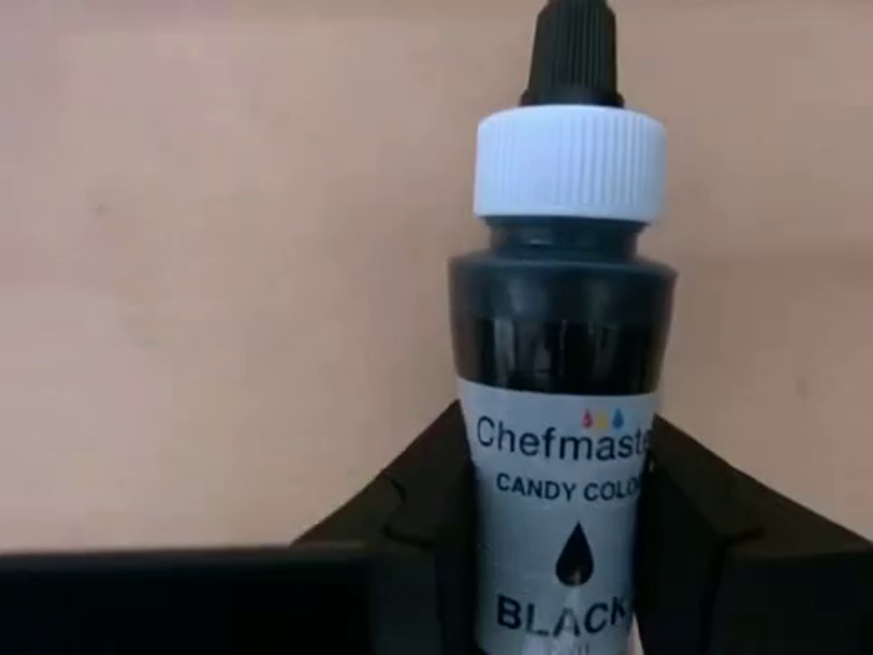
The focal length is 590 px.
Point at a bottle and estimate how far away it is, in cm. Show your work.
Pixel: (559, 299)
Edge pixels: (451, 327), (666, 327)
Apparent size = 666 − 451 = 215 px
Physical size ≈ 2.9 cm
Distance = focal length × physical size ÷ apparent size = 590 × 2.9 ÷ 215 = 8.0 cm
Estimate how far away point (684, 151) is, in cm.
10.5
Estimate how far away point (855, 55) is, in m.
0.105
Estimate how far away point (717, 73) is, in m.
0.105
